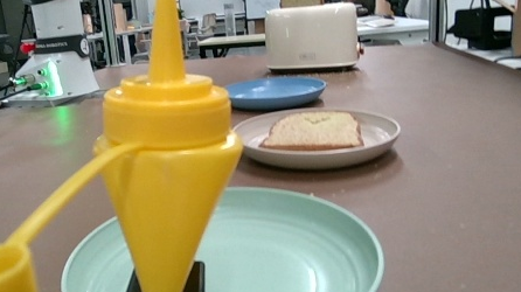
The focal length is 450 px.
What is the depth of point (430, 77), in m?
0.938
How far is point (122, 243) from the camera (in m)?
0.336
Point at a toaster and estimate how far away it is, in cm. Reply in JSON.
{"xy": [314, 36], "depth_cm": 111.8}
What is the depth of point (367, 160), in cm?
49.1
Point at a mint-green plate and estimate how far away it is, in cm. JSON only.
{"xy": [286, 256], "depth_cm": 31.0}
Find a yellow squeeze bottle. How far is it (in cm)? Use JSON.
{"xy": [165, 186], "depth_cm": 11.1}
